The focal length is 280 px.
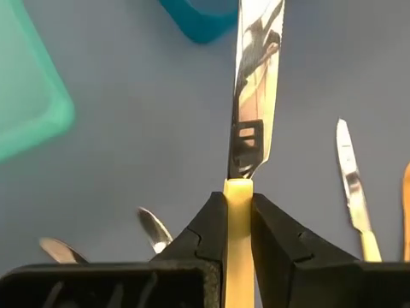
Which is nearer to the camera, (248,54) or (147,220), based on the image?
(248,54)

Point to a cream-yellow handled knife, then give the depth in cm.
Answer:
[253, 94], 9.3 cm

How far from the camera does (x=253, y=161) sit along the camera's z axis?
98 mm

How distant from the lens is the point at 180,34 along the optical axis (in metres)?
0.242

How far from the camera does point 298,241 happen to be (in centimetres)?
6.7

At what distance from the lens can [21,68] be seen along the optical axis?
22.2 centimetres

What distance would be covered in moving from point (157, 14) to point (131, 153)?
12.2cm

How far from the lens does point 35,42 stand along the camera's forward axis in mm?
224

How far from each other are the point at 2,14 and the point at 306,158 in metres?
0.279

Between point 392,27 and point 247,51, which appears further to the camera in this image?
point 392,27

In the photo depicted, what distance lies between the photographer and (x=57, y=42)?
0.750 feet

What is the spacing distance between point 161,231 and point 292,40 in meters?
0.208

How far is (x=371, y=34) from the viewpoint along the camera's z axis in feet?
0.875

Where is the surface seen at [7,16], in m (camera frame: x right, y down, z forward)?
(-0.156, -0.108, 0.222)

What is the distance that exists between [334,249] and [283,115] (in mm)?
201

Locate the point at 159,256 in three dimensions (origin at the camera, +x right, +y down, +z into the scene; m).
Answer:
(-0.010, 0.023, 0.061)

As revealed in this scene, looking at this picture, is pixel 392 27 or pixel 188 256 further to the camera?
pixel 392 27

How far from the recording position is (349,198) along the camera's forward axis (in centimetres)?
25.5
